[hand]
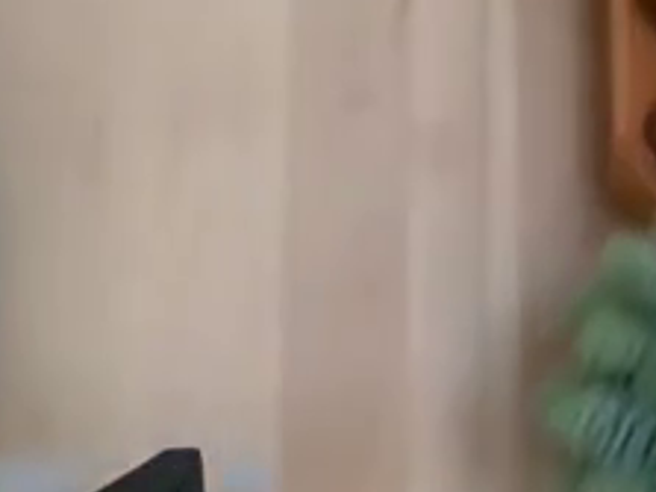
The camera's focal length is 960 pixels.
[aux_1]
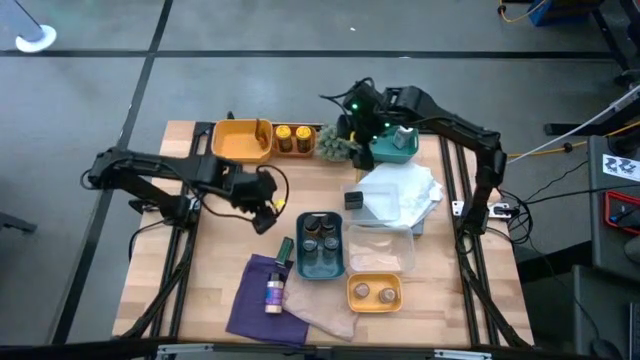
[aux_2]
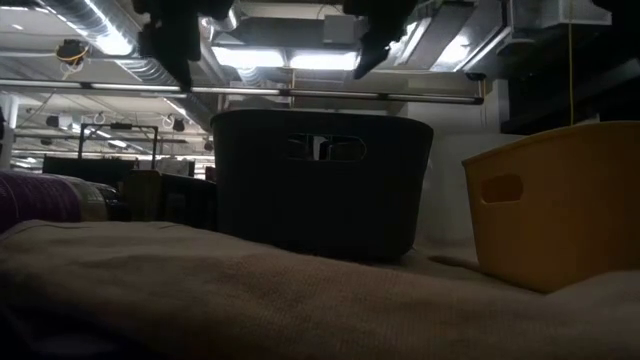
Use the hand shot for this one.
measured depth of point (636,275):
29.7 cm
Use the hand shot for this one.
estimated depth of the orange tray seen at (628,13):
37.3 cm
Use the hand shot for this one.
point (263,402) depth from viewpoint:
36.8 cm
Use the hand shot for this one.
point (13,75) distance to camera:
39.7 cm
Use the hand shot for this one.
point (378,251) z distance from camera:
38.4 cm
